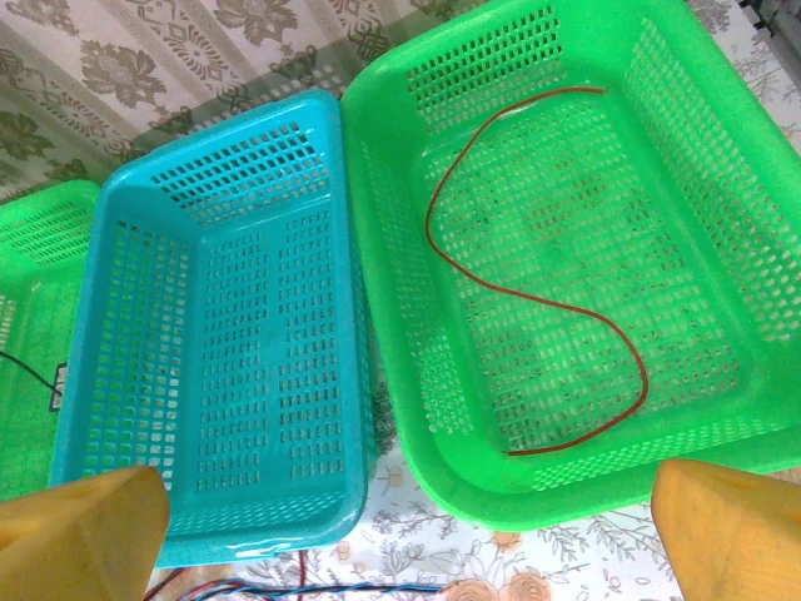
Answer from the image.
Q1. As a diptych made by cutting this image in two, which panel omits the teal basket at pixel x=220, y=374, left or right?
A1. right

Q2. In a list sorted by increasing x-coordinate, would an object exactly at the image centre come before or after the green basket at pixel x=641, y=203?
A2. before

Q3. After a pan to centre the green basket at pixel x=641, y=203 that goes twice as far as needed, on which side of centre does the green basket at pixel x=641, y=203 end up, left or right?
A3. left

